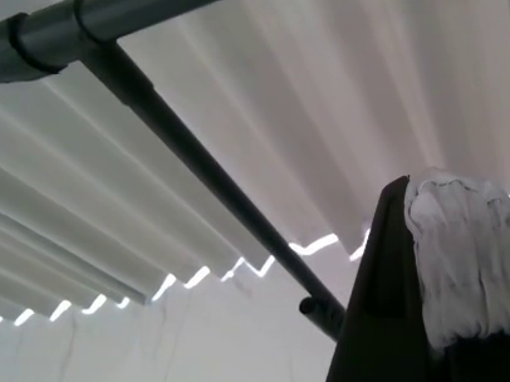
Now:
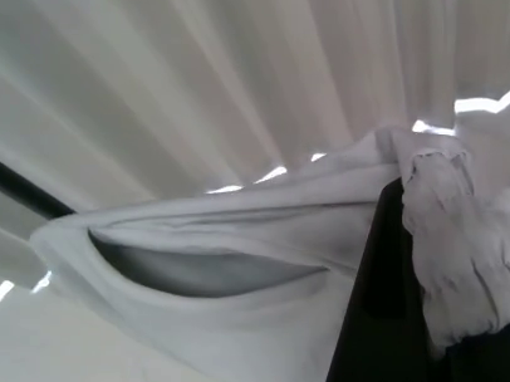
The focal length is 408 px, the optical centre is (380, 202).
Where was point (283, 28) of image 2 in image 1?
[479, 65]
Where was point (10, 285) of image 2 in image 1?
[207, 270]
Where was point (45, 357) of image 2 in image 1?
[219, 339]
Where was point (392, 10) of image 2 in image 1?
out of view
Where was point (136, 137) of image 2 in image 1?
[324, 159]
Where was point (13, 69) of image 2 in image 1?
[245, 93]
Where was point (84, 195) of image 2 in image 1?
[273, 204]
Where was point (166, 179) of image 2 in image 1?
[341, 199]
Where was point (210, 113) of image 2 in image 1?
[392, 143]
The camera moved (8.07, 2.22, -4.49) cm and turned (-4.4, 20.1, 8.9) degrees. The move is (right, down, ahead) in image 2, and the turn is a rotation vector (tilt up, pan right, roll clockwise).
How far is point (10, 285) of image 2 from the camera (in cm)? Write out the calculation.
In image 1: (207, 270)
Lens distortion: too large to triangulate
Estimated depth ≈ 135.1 cm
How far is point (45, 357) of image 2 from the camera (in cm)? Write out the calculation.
In image 1: (219, 339)
Lens distortion: too large to triangulate
Estimated depth ≈ 125.1 cm
